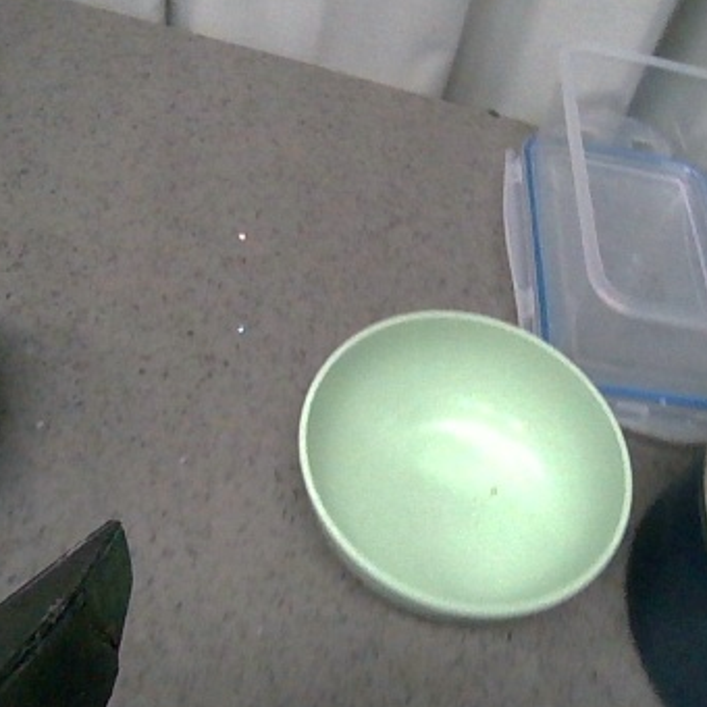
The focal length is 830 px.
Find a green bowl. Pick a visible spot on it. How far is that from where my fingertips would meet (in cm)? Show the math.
Where the fingertips would meet: at (455, 544), depth ≈ 10.0 cm
Green bowl: at (464, 460), depth ≈ 37.3 cm
Forward = object depth − fingertip depth = 37.3 − 10.0 = 27.3 cm
Right of the fingertips ≈ 2.6 cm
Down from the fingertips ≈ 2.4 cm
Total distance = √(forward² + right² + down²) = √(27.3² + 2.6² + 2.4²) = 27.5 cm
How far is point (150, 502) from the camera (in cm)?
34.1
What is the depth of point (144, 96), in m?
0.49
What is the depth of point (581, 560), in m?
0.31
